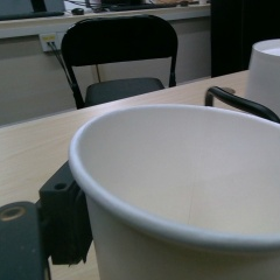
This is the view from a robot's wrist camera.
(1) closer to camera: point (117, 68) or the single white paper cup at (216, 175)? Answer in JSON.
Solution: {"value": "single white paper cup at (216, 175)"}
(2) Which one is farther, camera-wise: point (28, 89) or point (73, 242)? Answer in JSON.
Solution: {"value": "point (28, 89)"}
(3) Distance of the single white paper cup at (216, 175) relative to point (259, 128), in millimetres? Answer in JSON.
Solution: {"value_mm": 24}
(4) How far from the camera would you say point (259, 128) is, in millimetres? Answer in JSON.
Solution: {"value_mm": 88}
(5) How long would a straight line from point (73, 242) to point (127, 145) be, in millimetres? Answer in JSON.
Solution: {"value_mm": 35}
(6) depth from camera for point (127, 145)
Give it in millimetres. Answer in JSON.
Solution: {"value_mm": 91}
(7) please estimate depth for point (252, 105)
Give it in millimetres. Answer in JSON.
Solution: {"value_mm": 128}
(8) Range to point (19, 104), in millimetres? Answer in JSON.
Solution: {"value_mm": 1445}
